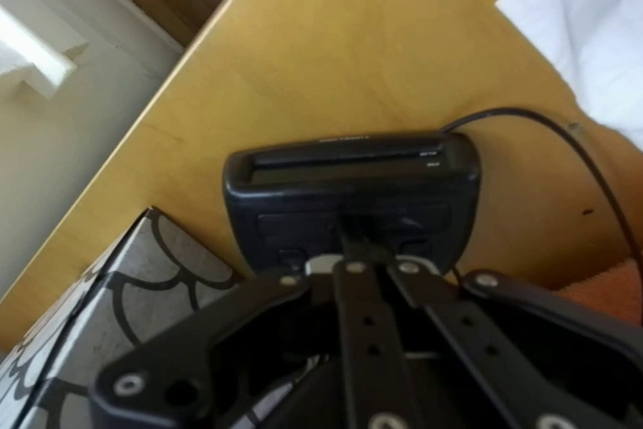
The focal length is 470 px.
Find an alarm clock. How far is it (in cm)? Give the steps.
Location: (340, 178)
Endpoints: (225, 202), (477, 201)
Span in pixels = sqrt((477 - 225)^2 + (202 - 201)^2) = 252 px
True span: about 9.3 cm
Depth = focal length * true span / span in pixels = 470 * 9.3 / 252 = 17.3 cm
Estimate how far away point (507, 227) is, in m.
0.215
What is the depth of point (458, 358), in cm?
8.8
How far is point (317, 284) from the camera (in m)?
0.129
